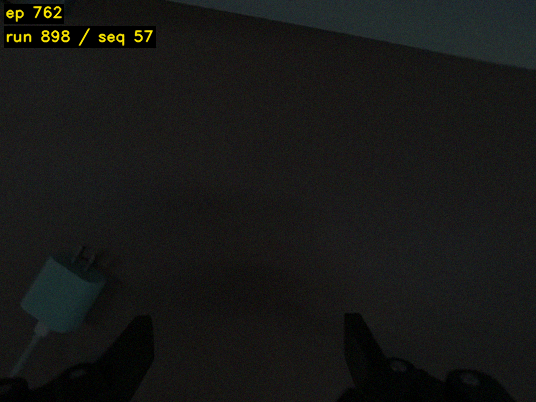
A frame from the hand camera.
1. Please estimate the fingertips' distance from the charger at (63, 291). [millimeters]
166
